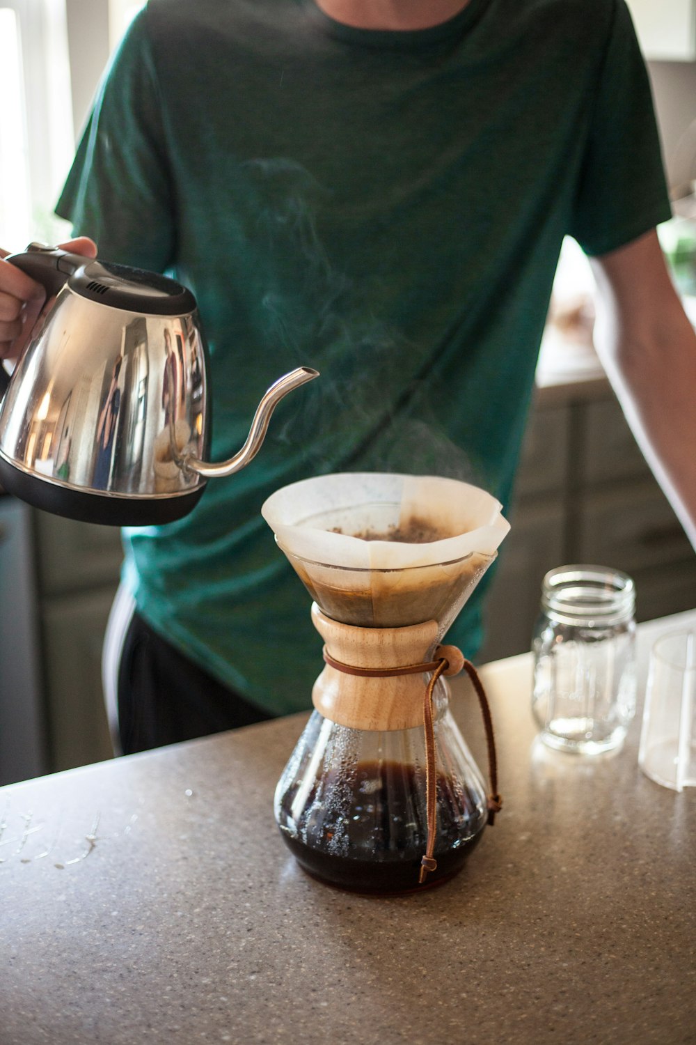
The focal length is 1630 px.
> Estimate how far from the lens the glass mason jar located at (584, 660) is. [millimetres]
1161 mm.
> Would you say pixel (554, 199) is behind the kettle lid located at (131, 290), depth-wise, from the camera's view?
Yes.
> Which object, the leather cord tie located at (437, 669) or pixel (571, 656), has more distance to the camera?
Pixel (571, 656).
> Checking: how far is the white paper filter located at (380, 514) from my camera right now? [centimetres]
102.1 cm.
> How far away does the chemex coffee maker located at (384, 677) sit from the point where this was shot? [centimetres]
95.4 cm.
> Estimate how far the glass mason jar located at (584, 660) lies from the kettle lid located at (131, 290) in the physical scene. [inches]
16.8 in.
